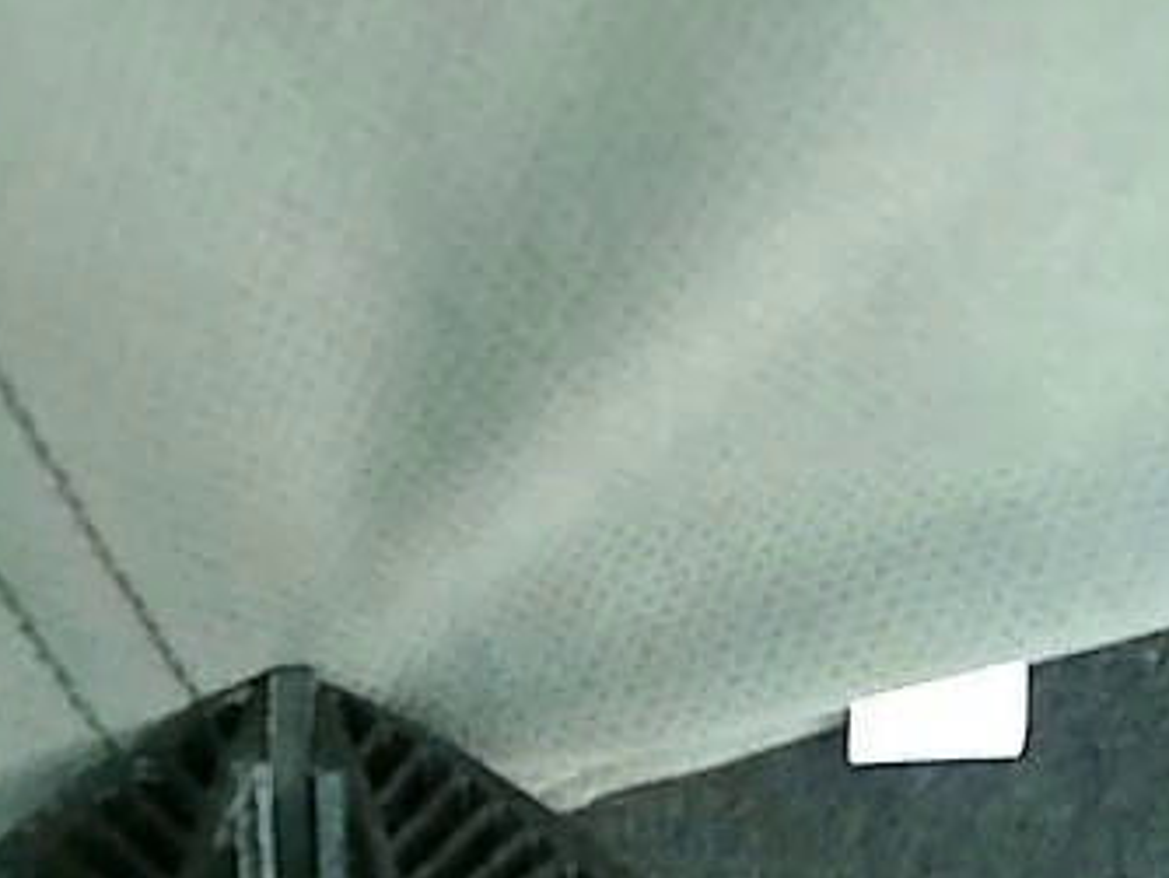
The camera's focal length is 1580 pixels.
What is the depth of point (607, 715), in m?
0.159
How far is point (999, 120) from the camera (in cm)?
14.7
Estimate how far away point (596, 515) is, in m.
0.152
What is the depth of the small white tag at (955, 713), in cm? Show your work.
True span ≈ 1.8 cm
Endpoints: (850, 718), (1028, 711)
Span in the image = √((1028 - 850)² + (718 - 711)²) = 178 px
Depth = focal length · true span / span in the image = 1580 · 1.8 / 178 = 16.0 cm
